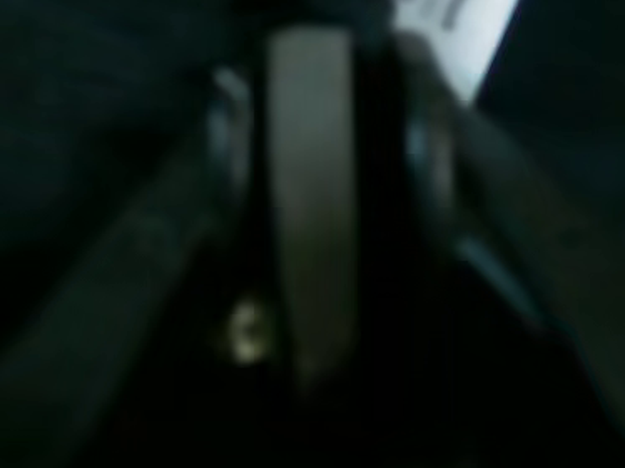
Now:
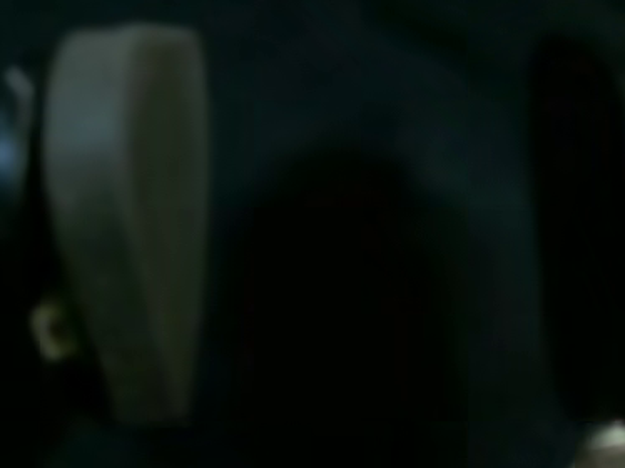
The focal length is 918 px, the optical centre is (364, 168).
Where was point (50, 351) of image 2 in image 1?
on the gripper
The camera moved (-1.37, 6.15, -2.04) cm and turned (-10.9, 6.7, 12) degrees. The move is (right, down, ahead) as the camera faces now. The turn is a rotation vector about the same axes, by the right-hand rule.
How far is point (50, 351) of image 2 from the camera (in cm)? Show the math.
Same point in image 1: it moves with the camera, so can't triangulate
Depth by eye ≈ 8.9 cm
